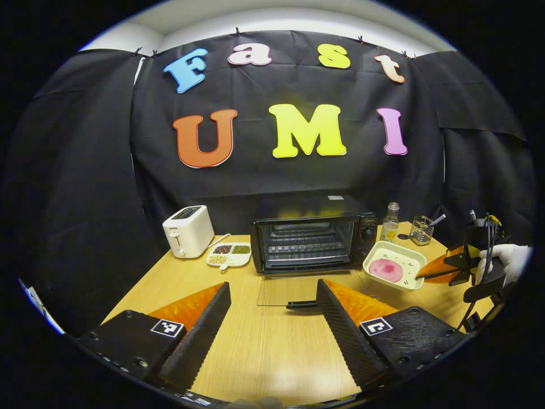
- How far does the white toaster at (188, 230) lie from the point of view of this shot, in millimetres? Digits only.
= 549
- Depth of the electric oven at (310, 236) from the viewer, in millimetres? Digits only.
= 607
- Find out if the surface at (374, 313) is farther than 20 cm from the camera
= nope
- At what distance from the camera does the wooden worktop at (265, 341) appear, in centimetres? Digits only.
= 25.8
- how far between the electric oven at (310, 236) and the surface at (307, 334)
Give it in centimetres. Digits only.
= 38.4
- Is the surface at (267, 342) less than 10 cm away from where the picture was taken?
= nope
